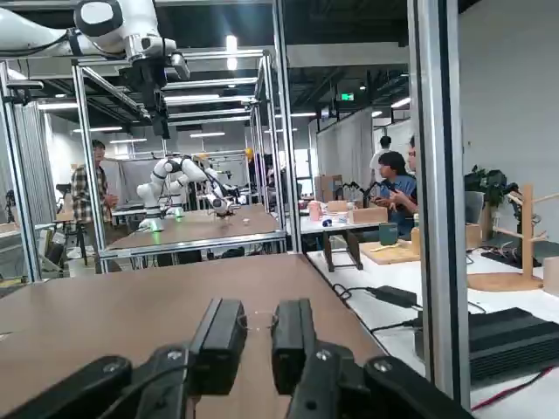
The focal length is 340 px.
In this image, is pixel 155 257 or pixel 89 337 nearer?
pixel 89 337

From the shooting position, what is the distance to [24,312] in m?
1.110

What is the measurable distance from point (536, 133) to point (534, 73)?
0.655 m

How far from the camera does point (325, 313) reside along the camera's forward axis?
884mm

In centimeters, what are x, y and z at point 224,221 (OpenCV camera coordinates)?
(-54.2, 7.6, 315.5)

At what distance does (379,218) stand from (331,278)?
1.351m

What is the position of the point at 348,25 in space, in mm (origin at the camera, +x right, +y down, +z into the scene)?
(1001, -2852, 5098)

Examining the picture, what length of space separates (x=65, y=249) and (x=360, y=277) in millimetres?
5400

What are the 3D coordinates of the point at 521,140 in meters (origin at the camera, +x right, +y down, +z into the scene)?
(2.758, -0.841, 3.851)

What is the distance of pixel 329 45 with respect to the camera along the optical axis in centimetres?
549.2

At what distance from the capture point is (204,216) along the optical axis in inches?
150.55

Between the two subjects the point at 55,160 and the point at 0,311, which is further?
the point at 55,160

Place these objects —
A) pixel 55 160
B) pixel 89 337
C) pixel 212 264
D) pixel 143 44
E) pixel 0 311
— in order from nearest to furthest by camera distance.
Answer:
1. pixel 143 44
2. pixel 89 337
3. pixel 0 311
4. pixel 212 264
5. pixel 55 160

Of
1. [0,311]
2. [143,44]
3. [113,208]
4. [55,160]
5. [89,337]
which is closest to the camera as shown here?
[143,44]

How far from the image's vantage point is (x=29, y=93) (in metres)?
1.461

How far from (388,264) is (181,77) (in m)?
0.958

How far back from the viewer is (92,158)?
2.292 metres

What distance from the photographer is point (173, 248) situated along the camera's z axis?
7.368ft

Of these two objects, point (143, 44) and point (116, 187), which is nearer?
point (143, 44)

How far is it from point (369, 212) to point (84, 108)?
2.096m

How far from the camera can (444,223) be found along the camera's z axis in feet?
1.294

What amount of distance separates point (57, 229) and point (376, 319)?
571.4cm

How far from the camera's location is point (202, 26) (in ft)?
13.776
